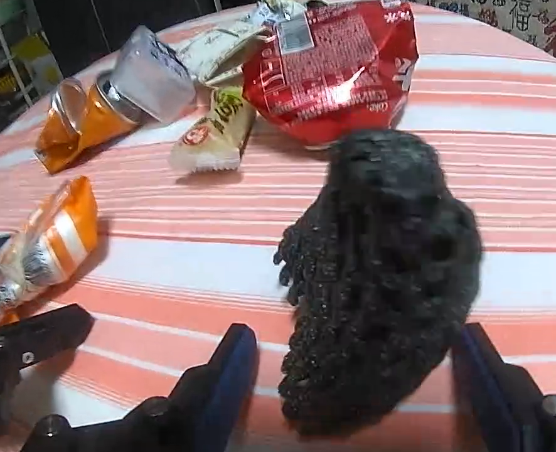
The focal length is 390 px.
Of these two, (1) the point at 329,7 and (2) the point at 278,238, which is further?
(1) the point at 329,7

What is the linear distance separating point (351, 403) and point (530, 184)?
0.428ft

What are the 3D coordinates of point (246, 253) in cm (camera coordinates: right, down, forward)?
(-1.4, 1.2, 16.6)

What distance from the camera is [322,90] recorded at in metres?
0.174

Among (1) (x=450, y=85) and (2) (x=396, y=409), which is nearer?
(2) (x=396, y=409)

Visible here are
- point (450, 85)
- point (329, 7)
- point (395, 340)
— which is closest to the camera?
point (395, 340)

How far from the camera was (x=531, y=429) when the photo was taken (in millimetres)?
61

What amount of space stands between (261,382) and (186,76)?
227 millimetres

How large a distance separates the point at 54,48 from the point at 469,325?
1.545m

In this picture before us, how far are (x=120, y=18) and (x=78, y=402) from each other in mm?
1066

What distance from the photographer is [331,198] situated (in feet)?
0.336

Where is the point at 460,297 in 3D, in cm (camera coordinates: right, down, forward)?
(5.0, 2.0, 9.7)

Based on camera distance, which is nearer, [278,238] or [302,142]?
[278,238]

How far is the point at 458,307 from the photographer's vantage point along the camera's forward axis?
0.320ft

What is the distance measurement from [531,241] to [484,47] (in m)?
0.209

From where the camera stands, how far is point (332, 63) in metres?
0.177

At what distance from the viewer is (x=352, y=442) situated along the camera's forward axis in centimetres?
10.3

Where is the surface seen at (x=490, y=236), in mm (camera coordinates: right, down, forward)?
(85, 5, 139)

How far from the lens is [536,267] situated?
4.85 inches

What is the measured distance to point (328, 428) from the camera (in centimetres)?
10.8

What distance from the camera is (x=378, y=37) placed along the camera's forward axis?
0.577ft

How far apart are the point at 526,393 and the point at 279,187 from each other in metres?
0.145

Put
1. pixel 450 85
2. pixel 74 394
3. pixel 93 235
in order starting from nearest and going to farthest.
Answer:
pixel 74 394, pixel 93 235, pixel 450 85
